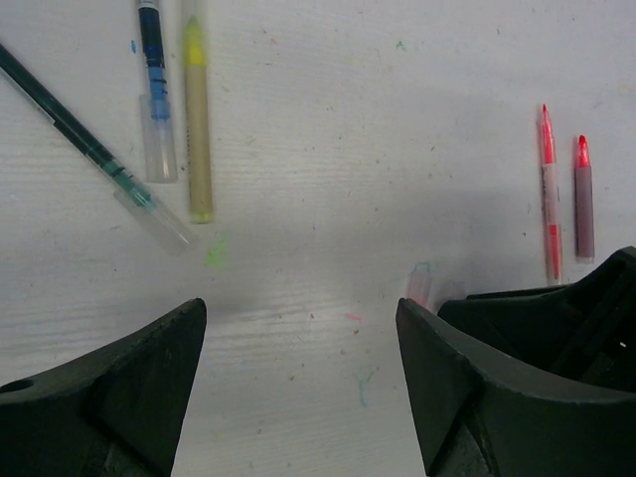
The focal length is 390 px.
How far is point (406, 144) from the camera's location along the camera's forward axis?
25.6 cm

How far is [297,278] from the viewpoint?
0.234 m

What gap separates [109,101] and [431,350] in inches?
7.43

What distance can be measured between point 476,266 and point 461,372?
0.217m

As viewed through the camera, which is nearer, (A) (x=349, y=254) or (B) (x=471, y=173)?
(A) (x=349, y=254)

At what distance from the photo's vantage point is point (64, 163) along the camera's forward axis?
18.5 centimetres

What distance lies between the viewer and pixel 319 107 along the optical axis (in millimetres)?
232

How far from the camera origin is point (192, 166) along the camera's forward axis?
20.1 cm

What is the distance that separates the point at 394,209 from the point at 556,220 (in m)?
0.145

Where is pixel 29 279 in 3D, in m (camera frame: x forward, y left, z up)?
(0.183, 0.141, -0.018)

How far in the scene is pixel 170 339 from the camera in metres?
0.111

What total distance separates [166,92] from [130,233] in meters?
0.074

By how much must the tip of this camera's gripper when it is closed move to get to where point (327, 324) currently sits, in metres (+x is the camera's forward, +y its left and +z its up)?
(0.095, -0.010, -0.027)

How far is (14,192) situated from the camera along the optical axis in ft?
0.587

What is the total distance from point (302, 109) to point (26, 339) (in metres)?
0.186

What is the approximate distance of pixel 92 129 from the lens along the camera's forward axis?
0.189 m

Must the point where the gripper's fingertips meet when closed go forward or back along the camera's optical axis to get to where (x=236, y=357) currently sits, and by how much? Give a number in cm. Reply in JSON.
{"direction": "forward", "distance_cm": 7.5}

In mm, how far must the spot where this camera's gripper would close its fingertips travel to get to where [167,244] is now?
97

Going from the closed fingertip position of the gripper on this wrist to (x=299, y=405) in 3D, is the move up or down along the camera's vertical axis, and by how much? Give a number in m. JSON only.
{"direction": "down", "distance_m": 0.077}

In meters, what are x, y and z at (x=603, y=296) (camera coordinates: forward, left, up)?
(0.173, -0.127, -0.025)

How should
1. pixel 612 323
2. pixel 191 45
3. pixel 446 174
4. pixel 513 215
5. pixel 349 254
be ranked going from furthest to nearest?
pixel 513 215
pixel 446 174
pixel 349 254
pixel 191 45
pixel 612 323

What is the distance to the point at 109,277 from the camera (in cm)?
19.6

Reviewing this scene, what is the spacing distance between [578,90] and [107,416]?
0.379 metres

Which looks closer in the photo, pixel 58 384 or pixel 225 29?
pixel 58 384

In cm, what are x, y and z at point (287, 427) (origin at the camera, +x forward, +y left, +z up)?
(23.8, 2.3, -11.5)

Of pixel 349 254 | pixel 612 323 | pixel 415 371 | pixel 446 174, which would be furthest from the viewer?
pixel 446 174

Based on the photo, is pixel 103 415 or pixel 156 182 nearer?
pixel 103 415
